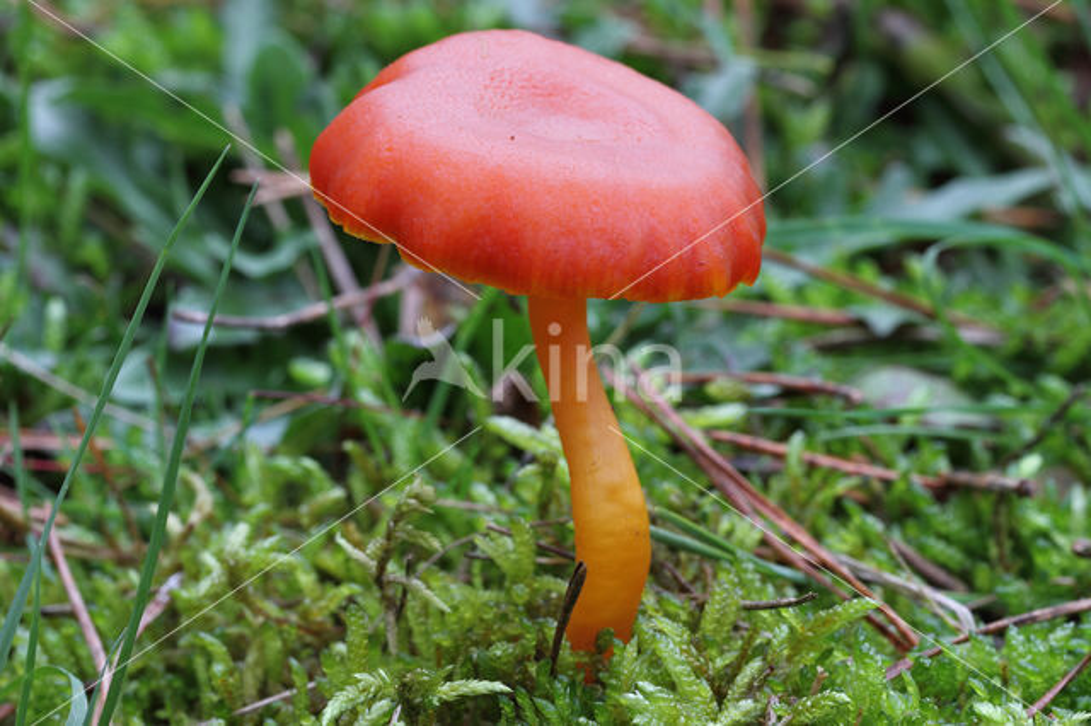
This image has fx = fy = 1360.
Operator: Can you estimate how long the mushroom is? Give it in cm.
Robot: 5.7 cm
Operator: Which one is deeper in the image, the dried twig near (875, 469) or the mushroom?
Robot: the dried twig
